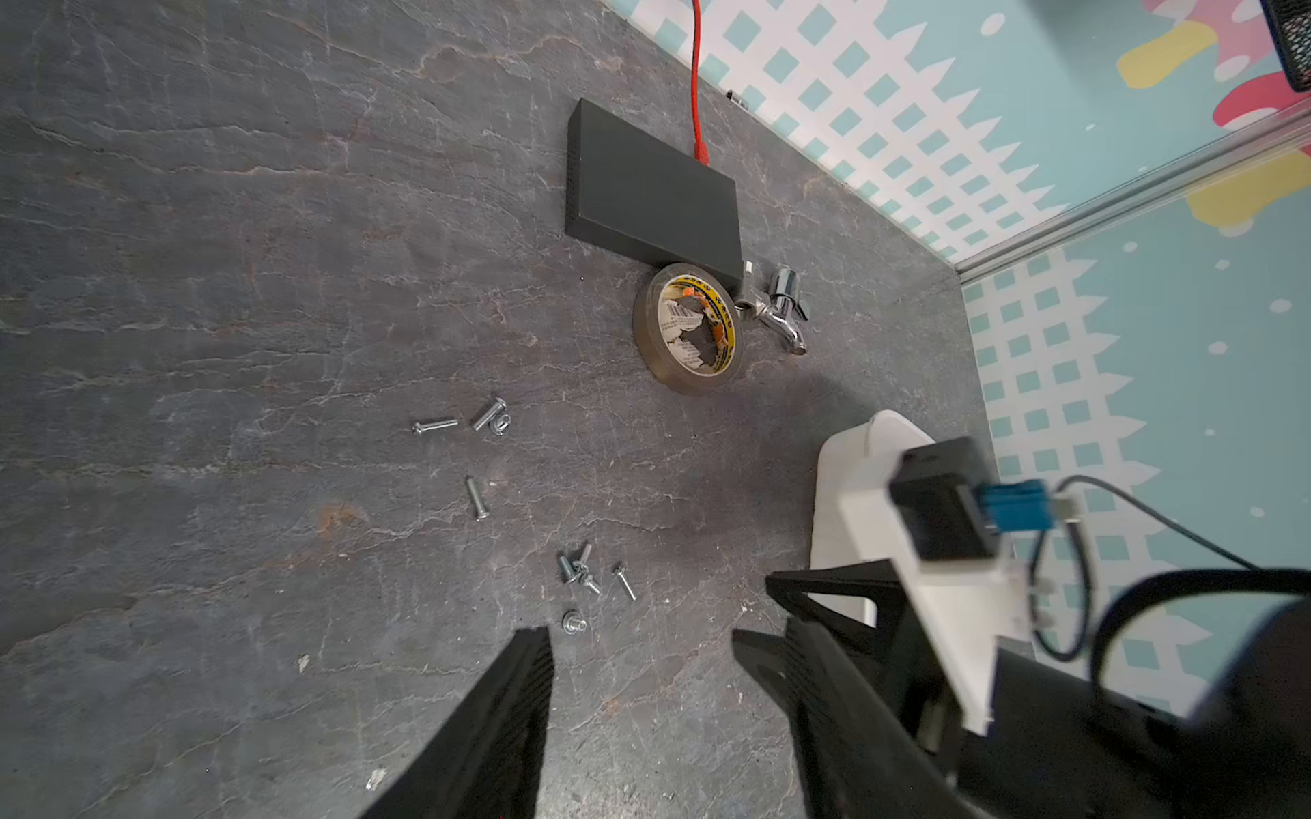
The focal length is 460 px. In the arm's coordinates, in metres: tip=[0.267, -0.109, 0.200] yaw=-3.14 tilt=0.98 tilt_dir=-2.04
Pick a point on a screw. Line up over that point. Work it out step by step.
Screw: at (571, 624)
Going straight down, the gripper lands at: (459, 612)
Error right in the picture ≈ 0.063 m
Error up in the picture ≈ -0.008 m
Picture right, in the arm's axes = (cos(yaw), sin(yaw)) = (cos(-3.14), sin(-3.14)) = (-1.000, -0.002)
Picture up, in the arm's axes = (-sin(yaw), cos(yaw)) = (0.002, -1.000)
Move = error right × picture right + error up × picture up = 0.063 × (-1.000, -0.002) + (-0.008) × (0.002, -1.000) = (-0.063, 0.008) m
Goal = tip + move = (0.267, -0.109) + (-0.063, 0.008) = (0.204, -0.101) m
Length of the move = √((-0.063)² + 0.008²) = 0.064 m
Lined up before moving (within 0.02 m)? 0.064 ≥ 0.02, so no
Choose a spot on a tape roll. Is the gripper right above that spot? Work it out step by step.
Tape roll: at (685, 314)
Going straight down, the gripper lands at: (459, 612)
Error right in the picture ≈ 0.142 m
Error up in the picture ≈ 0.208 m
Picture right, in the arm's axes = (cos(yaw), sin(yaw)) = (cos(-3.14), sin(-3.14)) = (-1.000, -0.002)
Picture up, in the arm's axes = (-sin(yaw), cos(yaw)) = (0.002, -1.000)
Move = error right × picture right + error up × picture up = 0.142 × (-1.000, -0.002) + 0.208 × (0.002, -1.000) = (-0.142, -0.208) m
Goal = tip + move = (0.267, -0.109) + (-0.142, -0.208) = (0.125, -0.317) m
Length of the move = √((-0.142)² + (-0.208)²) = 0.252 m
Lined up (within 0.02 m)? 0.252 ≥ 0.02, so no
